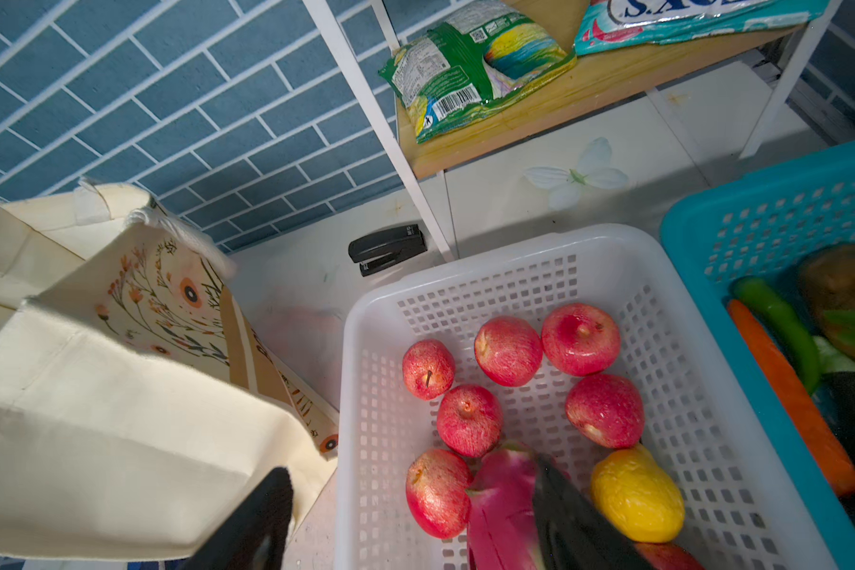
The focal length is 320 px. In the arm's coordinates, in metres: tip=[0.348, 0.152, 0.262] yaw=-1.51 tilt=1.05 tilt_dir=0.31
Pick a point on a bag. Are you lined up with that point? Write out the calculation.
Bag: pixel (489, 56)
Where the gripper would land if lowered vertically: (498, 490)
Gap right in the image ≈ 0.057 m (measured parallel to the ground, though from here the point appears left of the landing spot)
Gap up in the image ≈ 0.291 m
Image right, in the arm's axes = (cos(yaw), sin(yaw)) = (cos(-1.51), sin(-1.51)) = (0.061, -0.998)
Image up, in the arm's axes = (-sin(yaw), cos(yaw)) = (0.998, 0.061)
Move = gap right × image right + gap up × image up = 0.057 × (0.061, -0.998) + 0.291 × (0.998, 0.061) = (0.294, -0.039) m
Goal = tip + move = (0.348, 0.152) + (0.294, -0.039) = (0.642, 0.113) m
Distance to move = √(0.294² + (-0.039)²) = 0.297 m
Lined up (within 0.02 m)? 0.297 ≥ 0.02, so no
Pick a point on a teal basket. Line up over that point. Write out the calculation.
Teal basket: pixel (748, 226)
Where the gripper would land if lowered vertically: (498, 490)
Gap right in the image ≈ 0.213 m
Gap up in the image ≈ 0.161 m
Image right, in the arm's axes = (cos(yaw), sin(yaw)) = (cos(-1.51), sin(-1.51)) = (0.061, -0.998)
Image up, in the arm's axes = (-sin(yaw), cos(yaw)) = (0.998, 0.061)
Move = gap right × image right + gap up × image up = 0.213 × (0.061, -0.998) + 0.161 × (0.998, 0.061) = (0.174, -0.203) m
Goal = tip + move = (0.348, 0.152) + (0.174, -0.203) = (0.522, -0.051) m
Distance to move = √(0.174² + (-0.203)²) = 0.267 m
Lined up before moving (within 0.02 m)? 0.267 ≥ 0.02, so no
